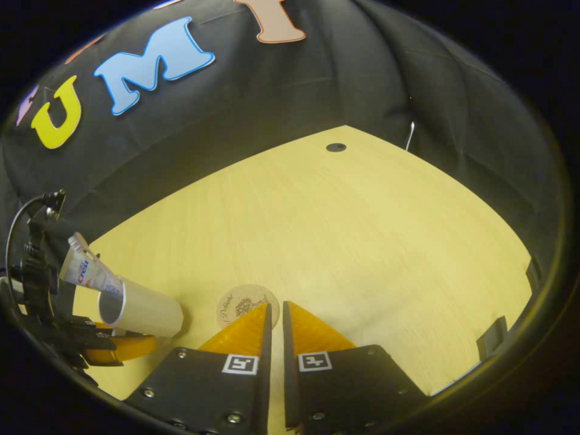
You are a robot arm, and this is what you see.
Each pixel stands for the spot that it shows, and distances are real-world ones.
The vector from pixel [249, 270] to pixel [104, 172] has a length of 0.630 m.
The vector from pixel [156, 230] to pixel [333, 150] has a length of 0.523 m.
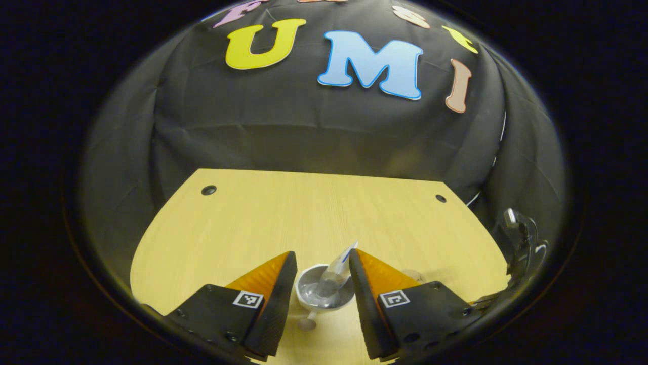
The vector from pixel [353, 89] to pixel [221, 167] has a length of 0.673 m.
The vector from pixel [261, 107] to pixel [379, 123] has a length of 0.459 m.
